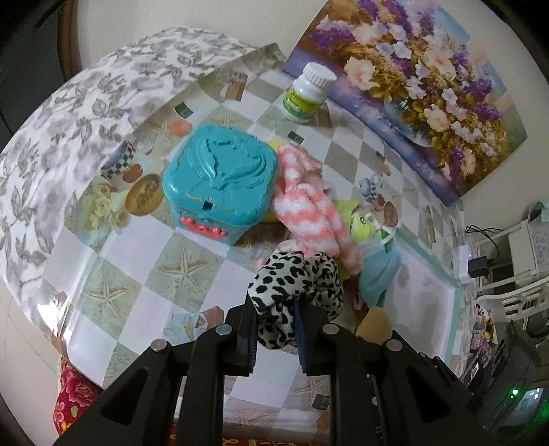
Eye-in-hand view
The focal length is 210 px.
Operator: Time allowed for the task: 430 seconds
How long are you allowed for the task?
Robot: 430 seconds
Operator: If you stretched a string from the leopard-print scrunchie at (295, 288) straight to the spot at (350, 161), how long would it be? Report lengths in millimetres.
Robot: Approximately 312 millimeters
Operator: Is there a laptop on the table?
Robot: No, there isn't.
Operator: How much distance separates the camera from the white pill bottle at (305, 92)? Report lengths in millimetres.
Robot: Approximately 260 millimeters
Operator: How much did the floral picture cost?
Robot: I can't tell its price from the photo.
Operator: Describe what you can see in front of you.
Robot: A table with a patterned, patchwork-like covering holds a teal container, a bottle with a white lid, and a pile of colourful fabric items. A floral picture lies at the back, and a round white dish is on the right. Black gripper parts reach in from the bottom of the view.
